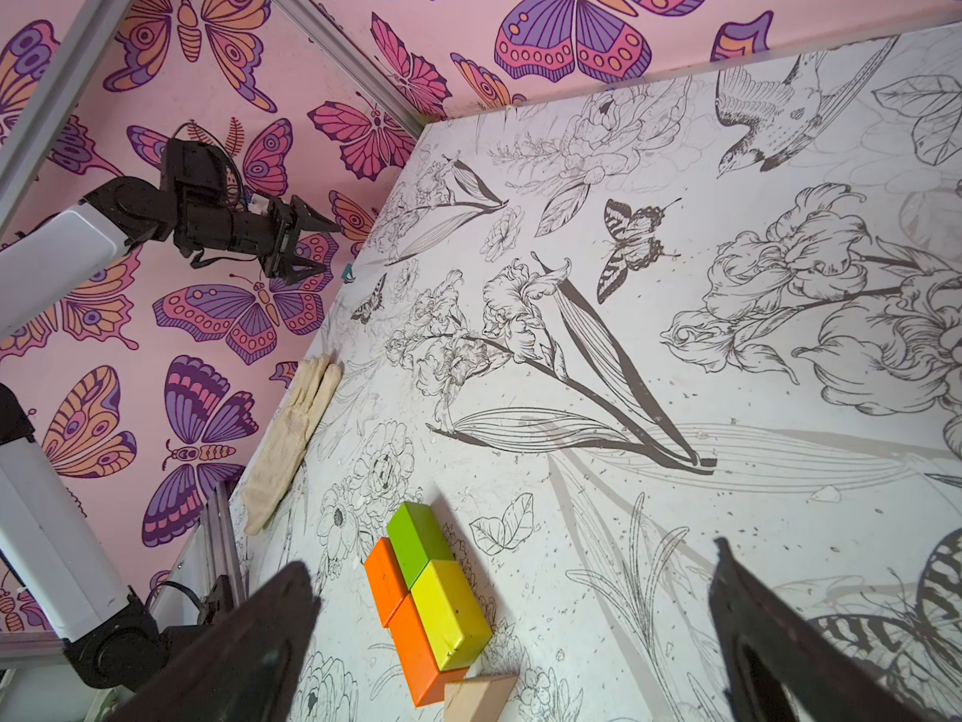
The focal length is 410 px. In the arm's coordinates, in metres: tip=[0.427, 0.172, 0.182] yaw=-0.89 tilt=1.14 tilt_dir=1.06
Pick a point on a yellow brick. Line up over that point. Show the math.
Yellow brick: at (456, 625)
Spot straight below the gripper: (717, 603)
Gap right in the picture ≈ -0.162 m
Gap up in the picture ≈ -0.011 m
Picture right, in the arm's axes = (cos(yaw), sin(yaw)) = (cos(-0.89), sin(-0.89)) = (0.629, -0.777)
Picture up, in the arm's axes = (-sin(yaw), cos(yaw)) = (0.777, 0.629)
Move = gap right × picture right + gap up × picture up = -0.162 × (0.629, -0.777) + (-0.011) × (0.777, 0.629) = (-0.110, 0.119) m
Goal = tip + move = (0.427, 0.172) + (-0.110, 0.119) = (0.317, 0.291) m
Distance to move = √((-0.110)² + 0.119²) = 0.162 m
Already lined up (within 0.02 m)? 0.162 ≥ 0.02, so no
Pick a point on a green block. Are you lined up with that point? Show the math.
Green block: at (412, 530)
Spot straight below the gripper: (717, 603)
Gap right in the picture ≈ -0.217 m
Gap up in the picture ≈ 0.050 m
Picture right, in the arm's axes = (cos(yaw), sin(yaw)) = (cos(-0.89), sin(-0.89)) = (0.629, -0.777)
Picture up, in the arm's axes = (-sin(yaw), cos(yaw)) = (0.777, 0.629)
Move = gap right × picture right + gap up × picture up = -0.217 × (0.629, -0.777) + 0.050 × (0.777, 0.629) = (-0.098, 0.200) m
Goal = tip + move = (0.427, 0.172) + (-0.098, 0.200) = (0.329, 0.372) m
Distance to move = √((-0.098)² + 0.200²) = 0.223 m
Lined up (within 0.02 m)? 0.223 ≥ 0.02, so no
